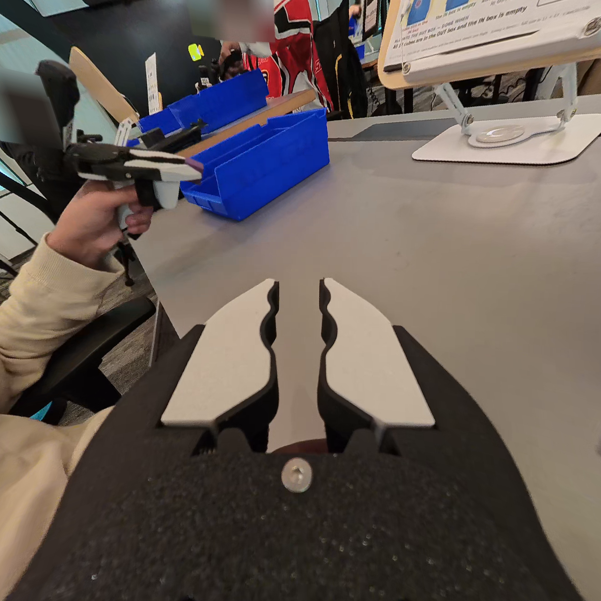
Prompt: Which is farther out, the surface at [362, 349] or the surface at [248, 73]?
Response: the surface at [248, 73]

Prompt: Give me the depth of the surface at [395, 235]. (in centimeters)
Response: 31.7 cm

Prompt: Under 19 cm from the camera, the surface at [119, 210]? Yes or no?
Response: no

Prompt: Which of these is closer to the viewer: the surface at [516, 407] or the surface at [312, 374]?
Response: the surface at [516, 407]

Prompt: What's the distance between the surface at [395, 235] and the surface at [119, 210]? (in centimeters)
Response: 38.4 cm

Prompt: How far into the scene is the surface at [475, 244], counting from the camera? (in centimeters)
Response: 26.5 cm

